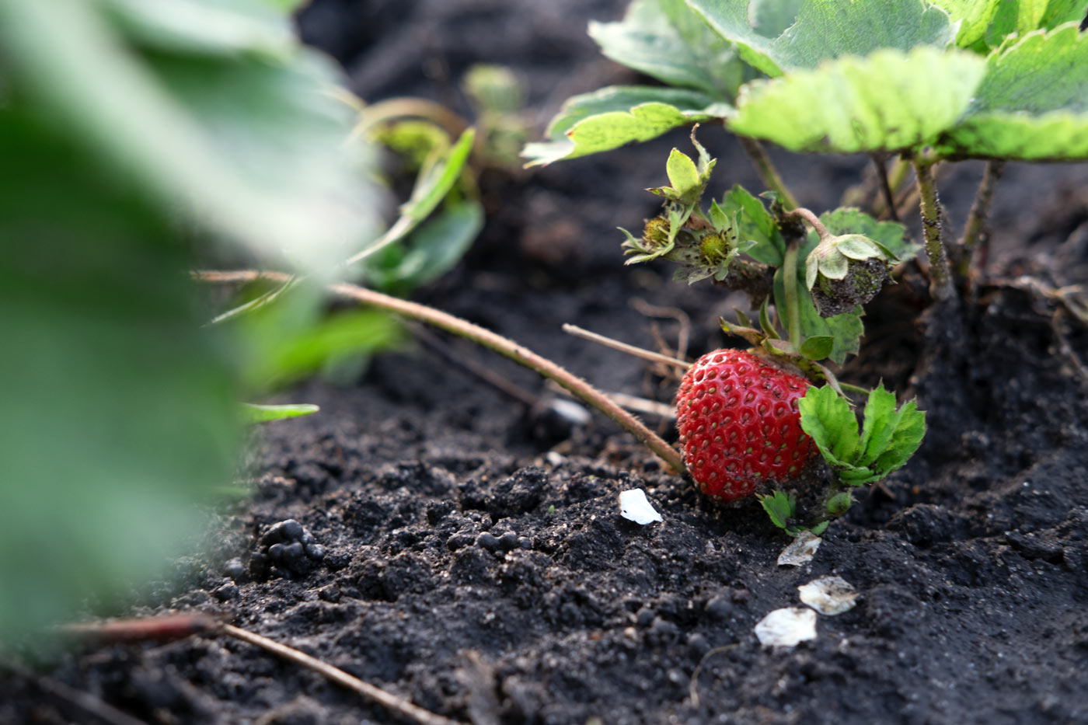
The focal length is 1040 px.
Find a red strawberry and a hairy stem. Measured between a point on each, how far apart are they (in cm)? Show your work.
Red strawberry: pixel (740, 423), depth ≈ 21.2 cm
Hairy stem: pixel (489, 344), depth ≈ 24.1 cm
Gap across the image ≈ 5.5 cm
Depth gap = 24.1 - 21.2 = 2.9 cm
Total distance = sqrt(gap across the image^2 + depth gap^2) = sqrt(5.5^2 + 2.9^2) = 6.2 cm
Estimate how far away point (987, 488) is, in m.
0.235
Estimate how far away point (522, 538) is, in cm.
21.5
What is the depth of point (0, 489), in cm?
14.0
